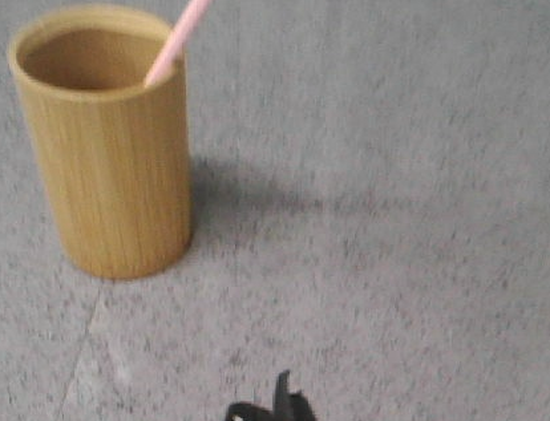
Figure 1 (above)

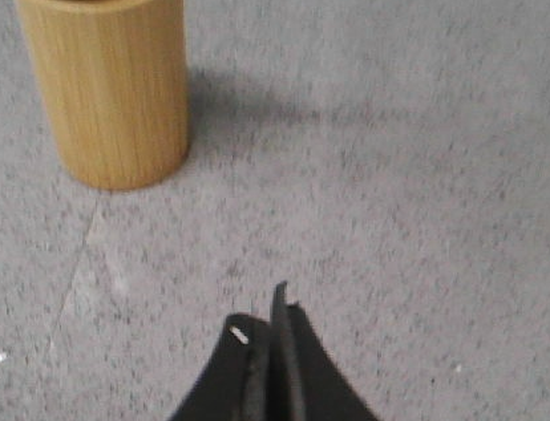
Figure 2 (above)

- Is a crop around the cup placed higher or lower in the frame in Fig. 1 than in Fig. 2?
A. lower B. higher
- A.
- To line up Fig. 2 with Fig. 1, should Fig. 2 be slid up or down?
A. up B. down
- B.
